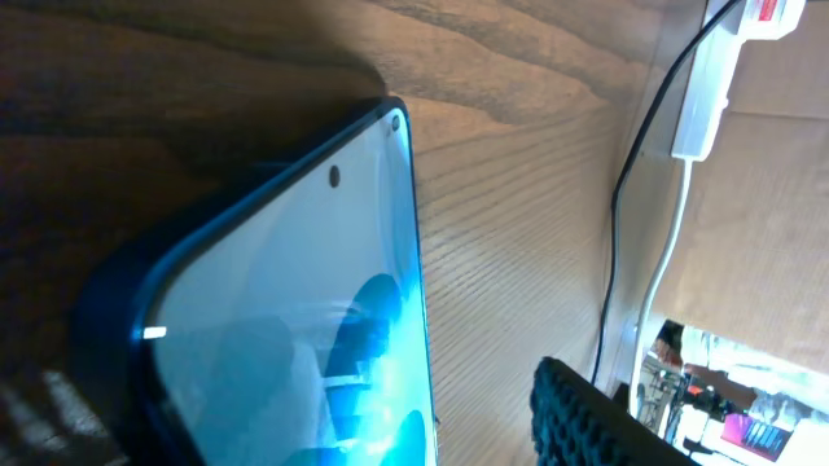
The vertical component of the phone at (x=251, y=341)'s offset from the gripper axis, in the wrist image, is 2.9 cm up.
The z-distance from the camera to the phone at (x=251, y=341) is 6.4 cm.
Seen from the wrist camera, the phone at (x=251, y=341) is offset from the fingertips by 2.4 cm left.
